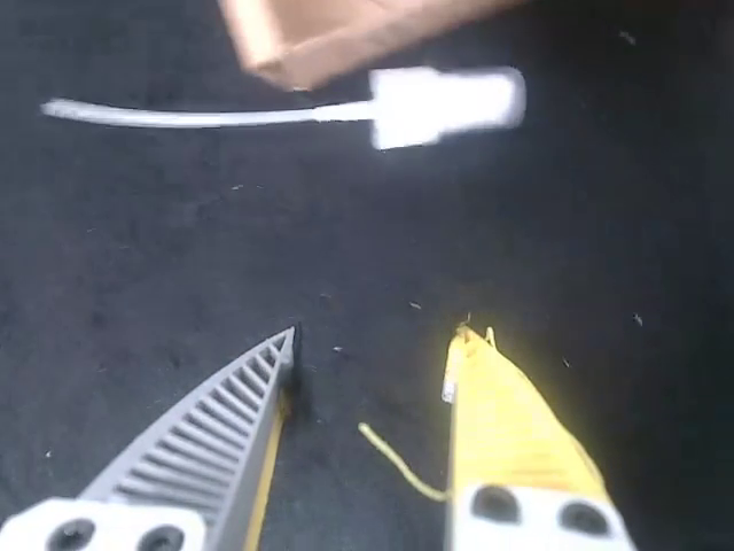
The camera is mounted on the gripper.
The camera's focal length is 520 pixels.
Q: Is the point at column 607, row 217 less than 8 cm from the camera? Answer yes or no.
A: No
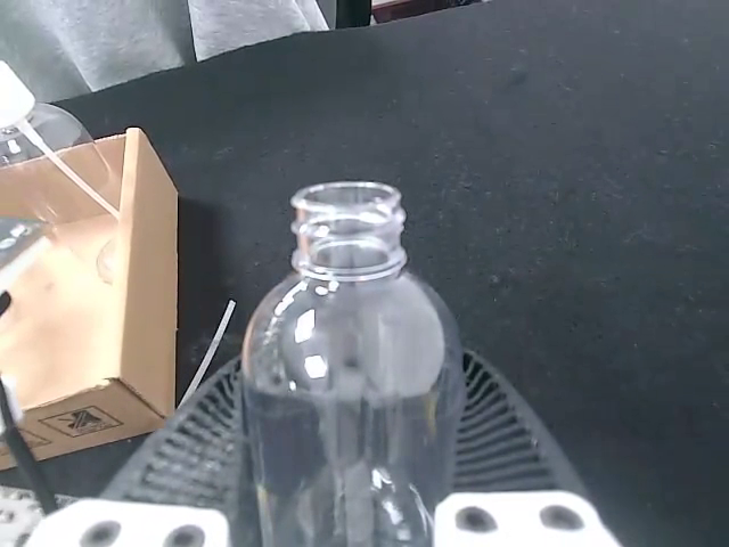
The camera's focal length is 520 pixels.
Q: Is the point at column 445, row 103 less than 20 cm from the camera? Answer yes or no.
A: No
